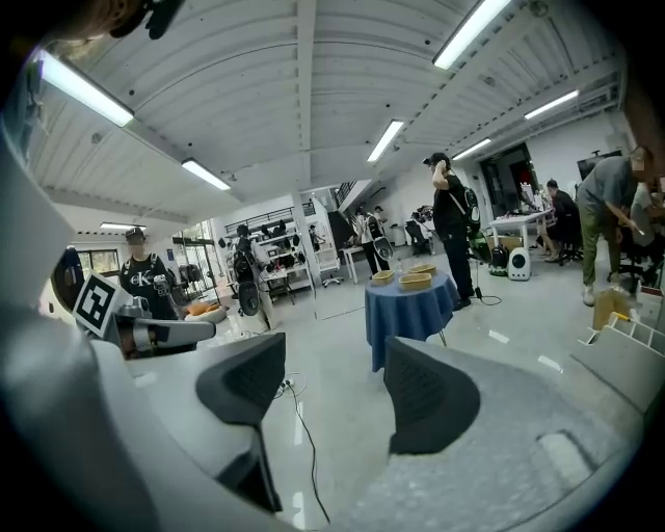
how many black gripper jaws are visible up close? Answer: There are two black gripper jaws.
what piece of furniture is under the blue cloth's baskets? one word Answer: Table
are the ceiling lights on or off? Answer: switched on
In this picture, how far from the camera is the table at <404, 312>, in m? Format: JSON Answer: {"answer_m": 0.7}
